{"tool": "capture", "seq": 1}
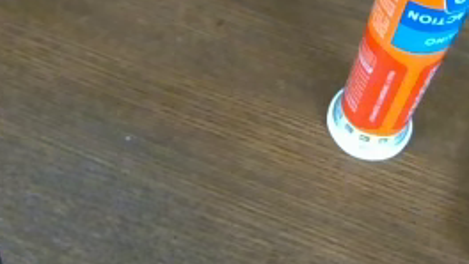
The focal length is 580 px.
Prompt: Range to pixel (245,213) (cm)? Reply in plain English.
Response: Estimated at 21.9cm.

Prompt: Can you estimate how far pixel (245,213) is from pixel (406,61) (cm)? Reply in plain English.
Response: Somewhere around 8.3cm.

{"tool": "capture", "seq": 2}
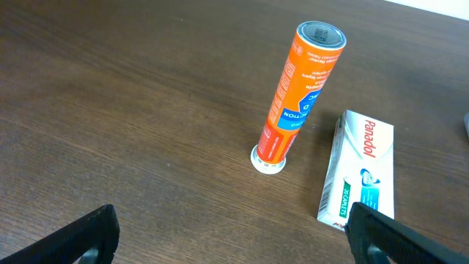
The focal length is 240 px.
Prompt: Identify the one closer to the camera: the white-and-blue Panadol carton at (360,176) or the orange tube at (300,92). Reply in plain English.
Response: The orange tube is closer.

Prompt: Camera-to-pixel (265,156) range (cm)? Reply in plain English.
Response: That's 21.8cm.

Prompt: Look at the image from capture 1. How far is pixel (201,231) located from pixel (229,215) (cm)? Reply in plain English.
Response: 1.2cm

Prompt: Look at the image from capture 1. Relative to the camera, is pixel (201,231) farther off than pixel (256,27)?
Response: no

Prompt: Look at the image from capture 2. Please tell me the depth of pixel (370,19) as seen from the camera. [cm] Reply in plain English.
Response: I'd estimate 44.0cm.

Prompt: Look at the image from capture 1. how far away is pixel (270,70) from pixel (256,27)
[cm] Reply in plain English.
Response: The distance is about 2.4cm.

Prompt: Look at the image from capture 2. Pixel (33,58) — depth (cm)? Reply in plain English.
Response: That's 29.0cm.

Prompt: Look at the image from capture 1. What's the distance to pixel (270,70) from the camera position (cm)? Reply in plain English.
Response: Close to 25.0cm.

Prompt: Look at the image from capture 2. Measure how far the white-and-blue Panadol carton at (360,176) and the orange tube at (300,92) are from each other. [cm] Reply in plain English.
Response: 11.0cm

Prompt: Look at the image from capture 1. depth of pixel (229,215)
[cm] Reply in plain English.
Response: That's 21.8cm.

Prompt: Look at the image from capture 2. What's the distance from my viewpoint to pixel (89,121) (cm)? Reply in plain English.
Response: Looks like 24.5cm.

